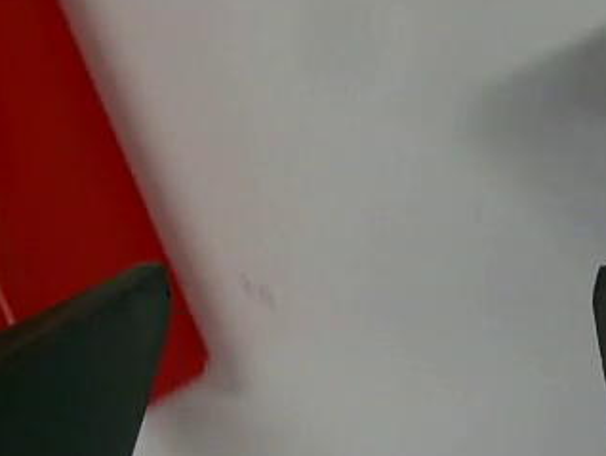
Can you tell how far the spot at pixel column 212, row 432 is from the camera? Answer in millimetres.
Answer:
448 mm
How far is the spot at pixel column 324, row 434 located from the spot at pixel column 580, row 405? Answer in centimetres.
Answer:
15.4 cm
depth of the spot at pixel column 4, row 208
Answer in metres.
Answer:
0.353 m
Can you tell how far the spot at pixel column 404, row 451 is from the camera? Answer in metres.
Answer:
0.263 m
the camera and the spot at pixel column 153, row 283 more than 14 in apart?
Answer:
No
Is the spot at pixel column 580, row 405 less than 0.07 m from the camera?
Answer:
No
